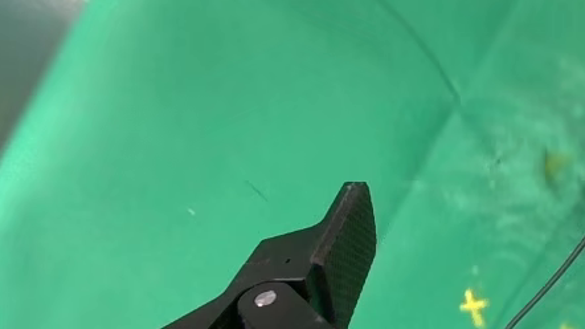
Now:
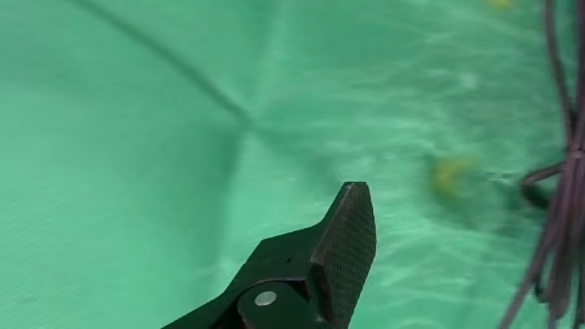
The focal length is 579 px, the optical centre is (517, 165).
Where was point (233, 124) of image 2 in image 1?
[451, 101]
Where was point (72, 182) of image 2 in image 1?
[363, 112]
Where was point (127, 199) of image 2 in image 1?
[385, 129]
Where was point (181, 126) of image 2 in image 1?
[426, 97]
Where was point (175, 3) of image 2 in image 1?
[446, 33]
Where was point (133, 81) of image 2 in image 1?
[412, 67]
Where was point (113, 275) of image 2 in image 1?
[360, 171]
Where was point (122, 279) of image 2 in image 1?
[364, 174]
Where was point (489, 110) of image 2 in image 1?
out of view
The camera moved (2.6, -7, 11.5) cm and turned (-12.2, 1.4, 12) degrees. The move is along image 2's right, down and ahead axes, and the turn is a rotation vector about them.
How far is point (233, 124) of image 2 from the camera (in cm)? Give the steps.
Same point in image 1: (451, 101)
Lens distortion: small
Without the rotation = (451, 101) rotated by (12.2, -1.4, -12) degrees = (408, -11)
Parallax in x = 408 - 233 = 175 px
Pixels from centre = 408 - 517 = -109 px
Depth = (focal length * move right - pixels from centre * move ahead) / parallax = (579 * 2.6 - (-109) * 11.5) / 175 = (1505.4 - (-1253.5)) / 175 = 2758.9 / 175 = 15.8 cm
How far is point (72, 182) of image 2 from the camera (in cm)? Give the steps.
Same point in image 1: (363, 112)
Lens distortion: too large to triangulate
Estimated depth ~ 14.9 cm
